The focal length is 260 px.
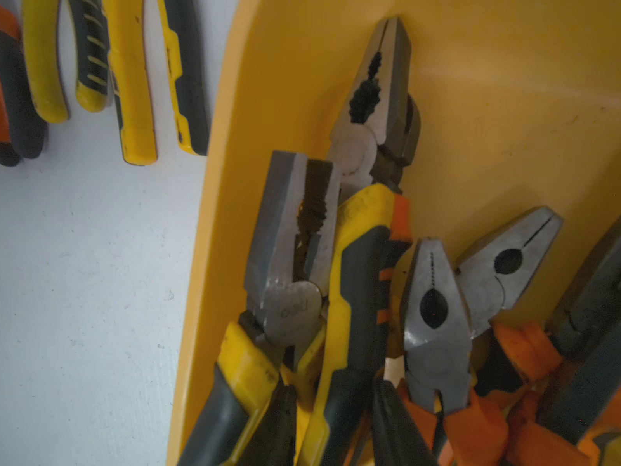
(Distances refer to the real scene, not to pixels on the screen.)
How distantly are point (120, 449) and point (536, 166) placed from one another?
1.030ft

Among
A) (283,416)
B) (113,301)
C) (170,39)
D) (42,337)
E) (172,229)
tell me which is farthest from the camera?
(42,337)

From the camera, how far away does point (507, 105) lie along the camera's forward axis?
0.10 m

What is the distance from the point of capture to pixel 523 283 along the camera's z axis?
0.275 feet

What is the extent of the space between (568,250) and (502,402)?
0.192 feet

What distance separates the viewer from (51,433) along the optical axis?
0.23 meters

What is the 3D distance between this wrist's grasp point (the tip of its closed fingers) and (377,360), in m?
0.02

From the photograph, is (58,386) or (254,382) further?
(58,386)

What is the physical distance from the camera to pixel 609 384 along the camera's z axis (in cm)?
7.1

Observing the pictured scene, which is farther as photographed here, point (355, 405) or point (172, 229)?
point (172, 229)

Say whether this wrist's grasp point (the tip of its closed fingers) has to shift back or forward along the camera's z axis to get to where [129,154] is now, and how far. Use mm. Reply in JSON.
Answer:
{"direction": "forward", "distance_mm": 53}

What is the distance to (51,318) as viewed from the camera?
0.21 metres

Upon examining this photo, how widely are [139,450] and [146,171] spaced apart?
0.19 m

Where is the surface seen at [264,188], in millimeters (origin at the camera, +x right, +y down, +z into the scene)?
(-14, -12, 80)

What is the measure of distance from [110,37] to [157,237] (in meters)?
0.10

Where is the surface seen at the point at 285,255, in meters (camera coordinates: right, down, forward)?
(-0.007, 0.007, 0.080)

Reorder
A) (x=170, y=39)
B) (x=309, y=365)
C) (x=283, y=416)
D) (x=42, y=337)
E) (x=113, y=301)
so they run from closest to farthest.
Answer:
(x=283, y=416), (x=309, y=365), (x=170, y=39), (x=113, y=301), (x=42, y=337)

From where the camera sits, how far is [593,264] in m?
0.08

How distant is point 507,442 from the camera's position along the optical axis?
0.284 feet

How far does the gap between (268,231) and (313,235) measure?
16mm

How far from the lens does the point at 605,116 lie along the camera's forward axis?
8.7 cm

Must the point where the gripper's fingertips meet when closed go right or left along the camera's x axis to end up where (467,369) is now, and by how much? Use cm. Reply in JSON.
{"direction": "right", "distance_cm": 5.2}

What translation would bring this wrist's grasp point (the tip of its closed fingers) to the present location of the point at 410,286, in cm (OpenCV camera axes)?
(3.5, -3.5, 0.5)

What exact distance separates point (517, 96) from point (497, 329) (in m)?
0.08

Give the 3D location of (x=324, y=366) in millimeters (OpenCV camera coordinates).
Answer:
(5, 43, 87)

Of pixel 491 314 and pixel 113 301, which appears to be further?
pixel 113 301

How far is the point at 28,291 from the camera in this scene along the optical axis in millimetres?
215
